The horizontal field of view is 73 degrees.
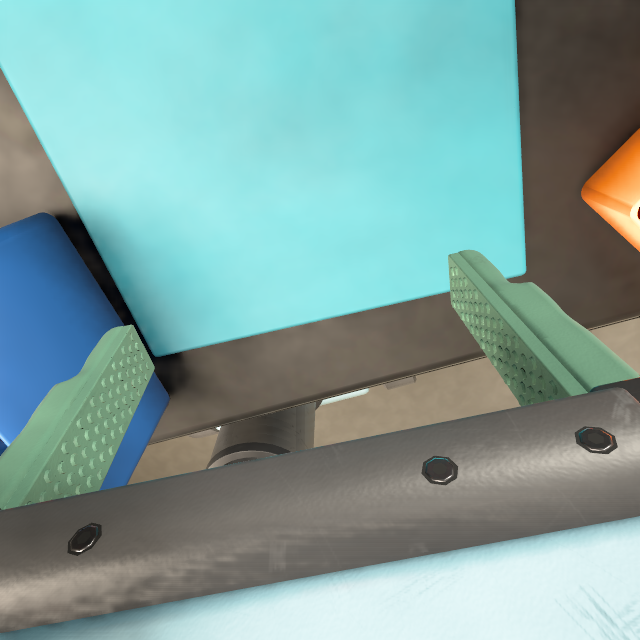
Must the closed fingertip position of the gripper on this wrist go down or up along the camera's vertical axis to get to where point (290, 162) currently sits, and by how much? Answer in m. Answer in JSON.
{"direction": "up", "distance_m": 0.093}

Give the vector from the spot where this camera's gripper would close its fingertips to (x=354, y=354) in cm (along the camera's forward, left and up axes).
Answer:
(18.3, -3.6, -2.9)

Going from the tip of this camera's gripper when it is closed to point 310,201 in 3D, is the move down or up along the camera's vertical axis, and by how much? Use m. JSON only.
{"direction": "up", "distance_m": 0.073}

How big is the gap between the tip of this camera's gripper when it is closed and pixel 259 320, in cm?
16.5

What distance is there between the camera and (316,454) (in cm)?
6.5

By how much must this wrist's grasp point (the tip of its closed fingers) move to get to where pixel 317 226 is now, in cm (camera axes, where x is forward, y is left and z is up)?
(12.7, -0.8, 5.9)

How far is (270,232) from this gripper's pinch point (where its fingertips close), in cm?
14.3

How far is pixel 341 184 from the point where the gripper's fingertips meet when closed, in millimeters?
142

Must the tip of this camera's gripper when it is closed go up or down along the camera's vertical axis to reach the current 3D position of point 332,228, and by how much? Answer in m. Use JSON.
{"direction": "up", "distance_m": 0.057}

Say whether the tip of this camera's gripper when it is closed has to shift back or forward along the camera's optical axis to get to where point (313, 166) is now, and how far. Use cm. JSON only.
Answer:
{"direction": "forward", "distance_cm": 10.9}

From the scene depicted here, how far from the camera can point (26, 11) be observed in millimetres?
227

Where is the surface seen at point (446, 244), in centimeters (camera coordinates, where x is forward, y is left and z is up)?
(28.3, -8.3, 5.0)

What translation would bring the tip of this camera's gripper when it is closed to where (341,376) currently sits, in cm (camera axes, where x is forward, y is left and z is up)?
(19.3, -2.7, -4.8)

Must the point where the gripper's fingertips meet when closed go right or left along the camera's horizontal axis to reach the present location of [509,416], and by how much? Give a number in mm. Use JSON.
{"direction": "right", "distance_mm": 37}

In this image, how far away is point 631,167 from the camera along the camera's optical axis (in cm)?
24.0

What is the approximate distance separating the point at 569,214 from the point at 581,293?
0.06 meters

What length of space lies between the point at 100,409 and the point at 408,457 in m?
0.10

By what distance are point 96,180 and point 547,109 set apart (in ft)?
0.90

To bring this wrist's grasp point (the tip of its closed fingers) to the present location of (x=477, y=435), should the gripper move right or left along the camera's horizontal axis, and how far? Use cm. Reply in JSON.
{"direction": "right", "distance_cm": 3.2}

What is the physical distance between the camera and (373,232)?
28.1 centimetres
